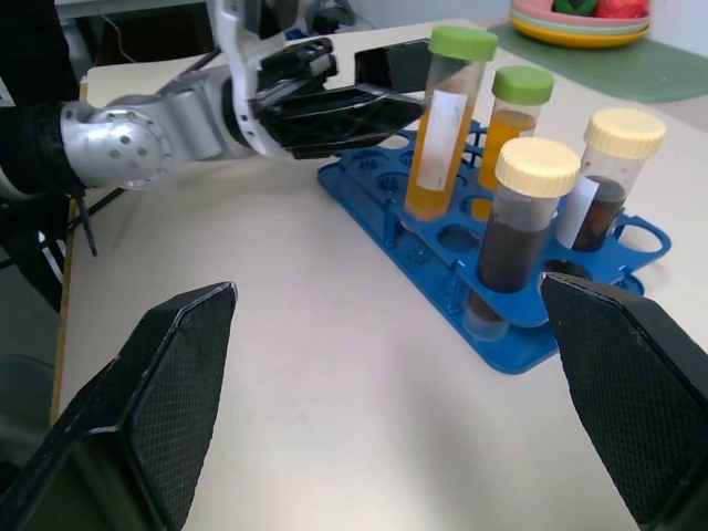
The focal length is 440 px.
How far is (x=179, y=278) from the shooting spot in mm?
308

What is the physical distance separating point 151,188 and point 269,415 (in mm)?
253

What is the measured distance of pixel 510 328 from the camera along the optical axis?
260 mm

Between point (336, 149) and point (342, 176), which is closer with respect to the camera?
point (336, 149)

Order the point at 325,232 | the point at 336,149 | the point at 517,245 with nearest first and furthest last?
the point at 517,245, the point at 336,149, the point at 325,232

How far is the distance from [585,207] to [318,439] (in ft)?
0.618

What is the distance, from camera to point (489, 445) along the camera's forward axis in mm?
214

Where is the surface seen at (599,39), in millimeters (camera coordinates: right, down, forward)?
(353, -317, 616)

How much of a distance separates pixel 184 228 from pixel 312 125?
159 mm

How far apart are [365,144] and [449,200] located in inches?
2.47

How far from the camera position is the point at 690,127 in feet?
1.477

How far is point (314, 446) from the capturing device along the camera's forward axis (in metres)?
0.217

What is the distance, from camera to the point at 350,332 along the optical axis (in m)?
0.270

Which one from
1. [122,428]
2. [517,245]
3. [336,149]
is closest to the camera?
[122,428]

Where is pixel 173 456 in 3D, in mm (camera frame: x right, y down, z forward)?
(-27, 30, 66)

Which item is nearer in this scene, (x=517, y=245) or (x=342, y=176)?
(x=517, y=245)

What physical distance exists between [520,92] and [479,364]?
0.523ft

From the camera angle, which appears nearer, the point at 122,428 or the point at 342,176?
the point at 122,428

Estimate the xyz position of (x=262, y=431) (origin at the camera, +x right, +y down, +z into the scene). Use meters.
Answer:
(-0.045, 0.087, 0.223)

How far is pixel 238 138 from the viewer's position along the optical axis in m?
0.298

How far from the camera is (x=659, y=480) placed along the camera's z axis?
0.064 meters

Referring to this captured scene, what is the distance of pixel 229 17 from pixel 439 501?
26.6cm

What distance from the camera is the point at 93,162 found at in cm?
28.5
